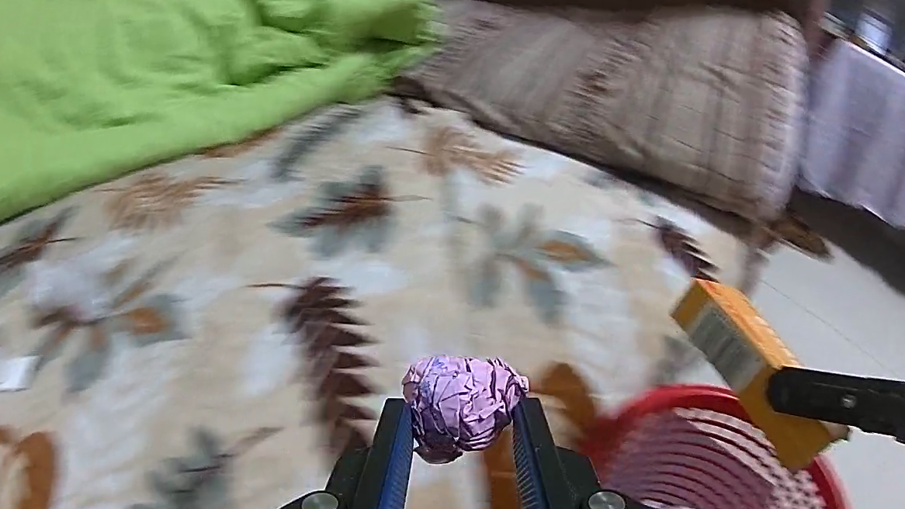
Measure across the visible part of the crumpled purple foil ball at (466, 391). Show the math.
Physical span ~ 2.5 cm
Edges: (459, 356), (478, 451)
Span in pixels = sqrt((478 - 459)**2 + (451 - 356)**2) = 97 px
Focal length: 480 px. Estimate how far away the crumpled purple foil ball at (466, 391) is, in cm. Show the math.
Depth = focal length * physical span / span in pixels = 480 * 2.5 / 97 = 12.4 cm
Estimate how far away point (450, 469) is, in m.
0.253
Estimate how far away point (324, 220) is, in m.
0.433
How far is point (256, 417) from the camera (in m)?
0.252
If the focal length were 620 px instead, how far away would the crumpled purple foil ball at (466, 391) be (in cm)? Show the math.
Depth = focal length * physical span / span in pixels = 620 * 2.5 / 97 = 16.0 cm
